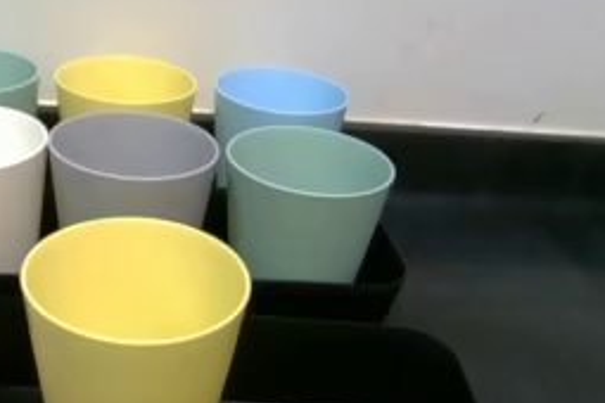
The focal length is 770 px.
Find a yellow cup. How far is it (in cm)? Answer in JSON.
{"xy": [134, 283], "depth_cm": 30.8}
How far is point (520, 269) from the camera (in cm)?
49.1
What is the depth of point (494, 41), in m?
0.55
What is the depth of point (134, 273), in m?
0.31
